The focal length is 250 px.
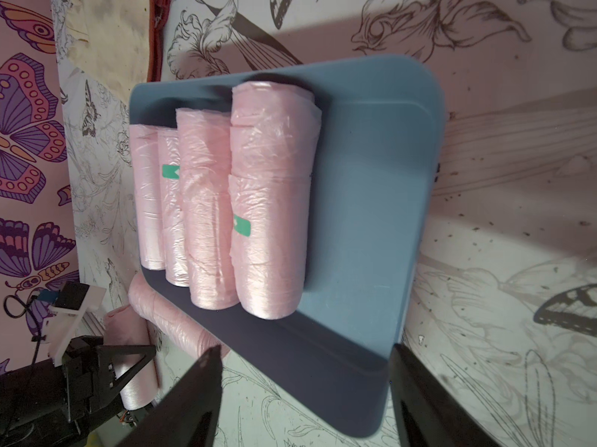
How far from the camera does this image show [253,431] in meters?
0.27

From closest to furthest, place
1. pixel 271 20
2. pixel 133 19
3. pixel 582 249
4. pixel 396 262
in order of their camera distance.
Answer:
pixel 582 249, pixel 396 262, pixel 271 20, pixel 133 19

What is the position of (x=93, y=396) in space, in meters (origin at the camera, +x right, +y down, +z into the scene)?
(-0.241, 0.190, 0.306)

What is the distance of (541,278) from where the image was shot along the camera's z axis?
0.11m

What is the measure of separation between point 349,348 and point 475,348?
0.08 metres

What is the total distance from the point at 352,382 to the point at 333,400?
18 millimetres

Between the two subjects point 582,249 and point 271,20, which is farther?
point 271,20

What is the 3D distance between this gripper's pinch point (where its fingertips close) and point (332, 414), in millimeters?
87

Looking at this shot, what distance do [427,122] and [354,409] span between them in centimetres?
16.3

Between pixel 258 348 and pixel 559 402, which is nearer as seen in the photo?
pixel 559 402

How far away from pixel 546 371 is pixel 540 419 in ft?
0.08

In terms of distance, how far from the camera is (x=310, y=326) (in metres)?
0.20

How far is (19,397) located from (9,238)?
433mm

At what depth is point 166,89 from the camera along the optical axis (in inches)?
8.21

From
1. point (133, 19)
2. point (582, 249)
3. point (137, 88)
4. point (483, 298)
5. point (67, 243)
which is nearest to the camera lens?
point (582, 249)

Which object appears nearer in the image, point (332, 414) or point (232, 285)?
point (332, 414)

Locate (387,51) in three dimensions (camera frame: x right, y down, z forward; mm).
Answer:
(50, -90, 138)

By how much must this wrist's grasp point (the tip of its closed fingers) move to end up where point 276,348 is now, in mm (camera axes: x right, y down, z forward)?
(-21, 42, 104)

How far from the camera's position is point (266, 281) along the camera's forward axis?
0.16 m

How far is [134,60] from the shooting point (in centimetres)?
28.5

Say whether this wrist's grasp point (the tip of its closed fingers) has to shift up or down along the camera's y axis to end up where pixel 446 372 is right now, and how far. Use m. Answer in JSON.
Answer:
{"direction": "down", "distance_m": 0.032}

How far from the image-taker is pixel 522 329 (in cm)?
12.1

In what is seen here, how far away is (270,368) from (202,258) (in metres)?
0.09

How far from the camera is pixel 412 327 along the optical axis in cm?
15.4

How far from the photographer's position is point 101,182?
1.395 feet

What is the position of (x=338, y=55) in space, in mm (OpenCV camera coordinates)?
(25, -98, 154)

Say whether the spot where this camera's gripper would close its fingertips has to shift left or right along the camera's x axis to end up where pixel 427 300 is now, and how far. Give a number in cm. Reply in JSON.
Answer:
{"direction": "right", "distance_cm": 7.2}
